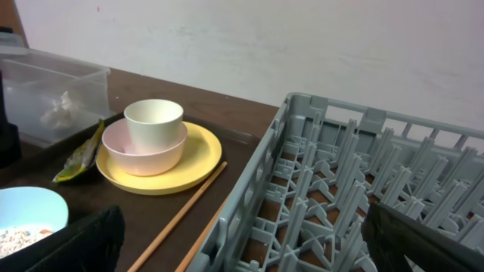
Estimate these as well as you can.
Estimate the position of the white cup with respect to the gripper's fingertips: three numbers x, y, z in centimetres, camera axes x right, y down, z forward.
[-12.4, -6.2, 26.0]

